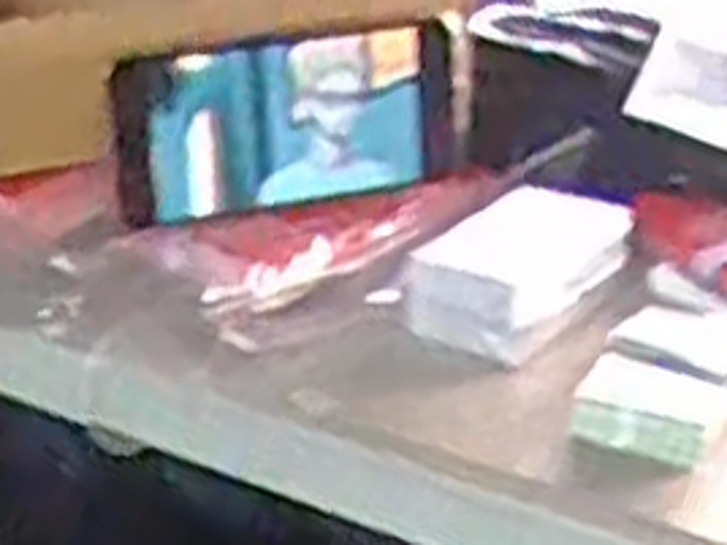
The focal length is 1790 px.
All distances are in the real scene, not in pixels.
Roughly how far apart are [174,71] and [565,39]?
21.7cm

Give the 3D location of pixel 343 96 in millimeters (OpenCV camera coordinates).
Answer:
(-9, -79, 809)

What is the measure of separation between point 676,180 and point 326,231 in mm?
155

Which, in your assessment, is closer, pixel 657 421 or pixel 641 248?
pixel 657 421

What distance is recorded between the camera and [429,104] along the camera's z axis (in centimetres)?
83.6

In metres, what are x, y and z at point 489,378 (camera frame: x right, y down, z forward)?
(0.050, 0.042, 0.719)

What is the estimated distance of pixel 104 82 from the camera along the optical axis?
2.424ft

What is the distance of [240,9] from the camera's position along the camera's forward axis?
0.840 metres

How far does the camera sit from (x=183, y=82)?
29.94 inches

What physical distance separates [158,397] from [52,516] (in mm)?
490

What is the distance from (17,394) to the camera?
2.486 ft

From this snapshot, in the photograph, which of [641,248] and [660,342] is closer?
[660,342]

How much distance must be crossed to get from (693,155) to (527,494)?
0.720 feet

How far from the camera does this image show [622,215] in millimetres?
795

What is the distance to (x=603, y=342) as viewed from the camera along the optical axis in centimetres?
71.5

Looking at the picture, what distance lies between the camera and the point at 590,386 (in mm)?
689

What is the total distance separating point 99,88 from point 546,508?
0.839 ft

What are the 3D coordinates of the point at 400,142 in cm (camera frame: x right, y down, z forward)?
(1.6, -5.9, 82.2)

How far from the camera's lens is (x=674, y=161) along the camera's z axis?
2.618ft

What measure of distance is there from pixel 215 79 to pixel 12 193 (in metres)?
0.105
